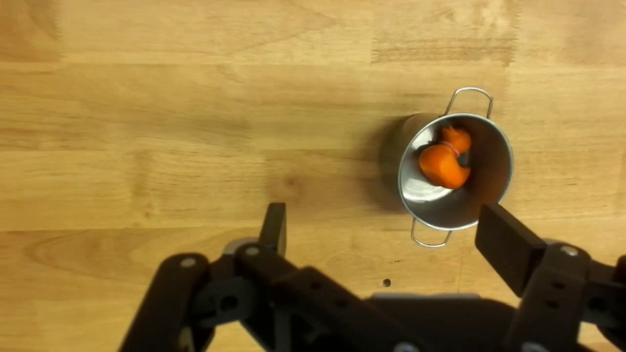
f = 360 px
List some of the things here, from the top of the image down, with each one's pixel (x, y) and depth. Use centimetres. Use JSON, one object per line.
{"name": "silver metal pot", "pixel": [491, 160], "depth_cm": 31.2}
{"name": "orange toy", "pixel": [438, 162], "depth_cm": 32.3}

